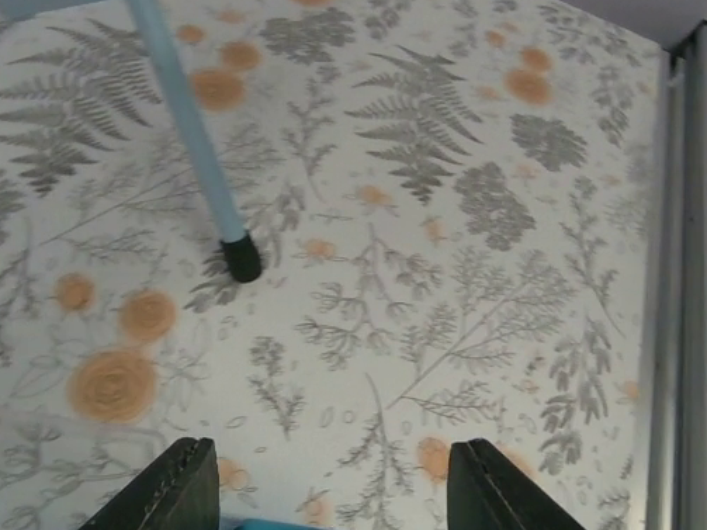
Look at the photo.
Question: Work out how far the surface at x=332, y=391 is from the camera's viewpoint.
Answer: Approximately 31.5 cm.

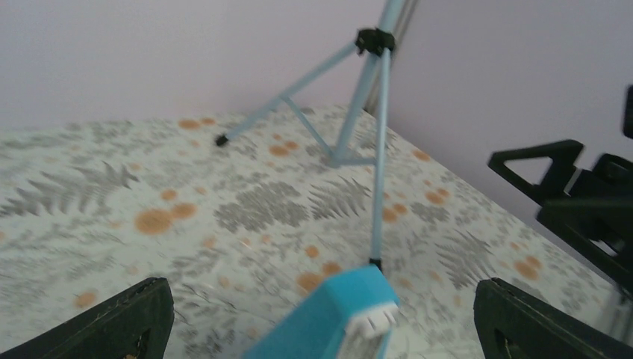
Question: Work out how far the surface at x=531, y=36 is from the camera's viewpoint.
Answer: Approximately 64.6 cm.

